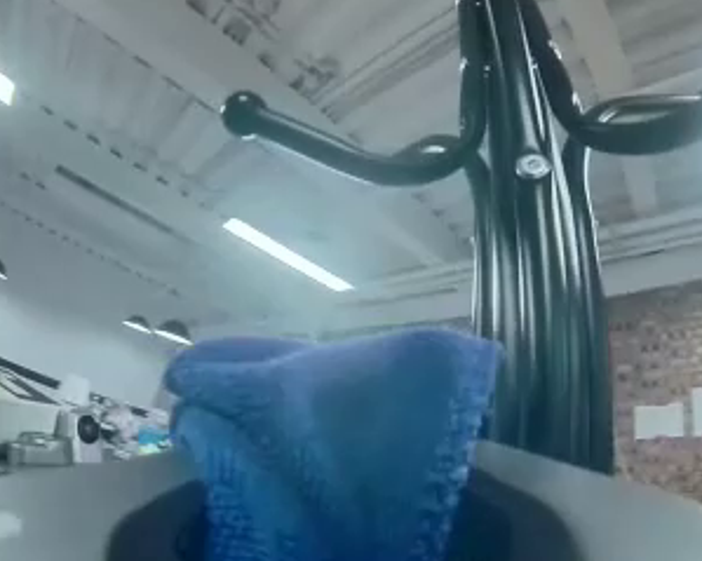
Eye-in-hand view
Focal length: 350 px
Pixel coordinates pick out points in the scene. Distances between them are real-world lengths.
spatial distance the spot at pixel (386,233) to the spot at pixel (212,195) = 5.8 ft
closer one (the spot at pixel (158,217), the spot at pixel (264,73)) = the spot at pixel (264,73)
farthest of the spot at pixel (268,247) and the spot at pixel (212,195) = the spot at pixel (212,195)
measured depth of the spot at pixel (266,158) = 8.6 ft
